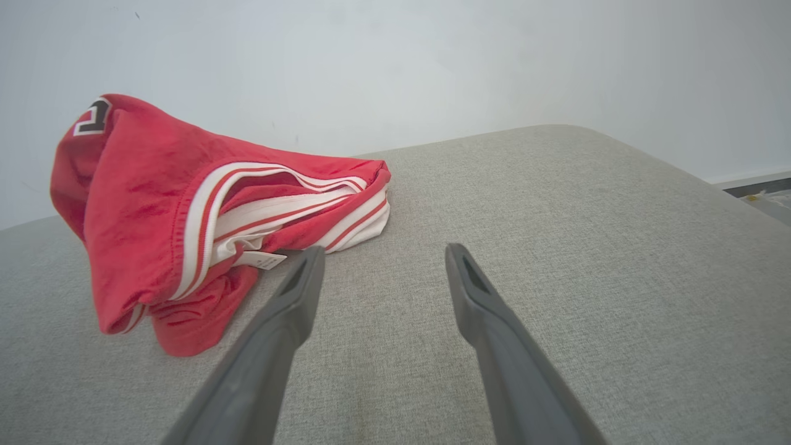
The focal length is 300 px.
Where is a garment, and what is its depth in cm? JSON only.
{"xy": [180, 198], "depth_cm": 18.2}
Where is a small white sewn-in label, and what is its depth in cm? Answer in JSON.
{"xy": [262, 260], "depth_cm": 22.6}
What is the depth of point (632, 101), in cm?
62.4
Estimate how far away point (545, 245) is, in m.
0.23
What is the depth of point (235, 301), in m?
0.21
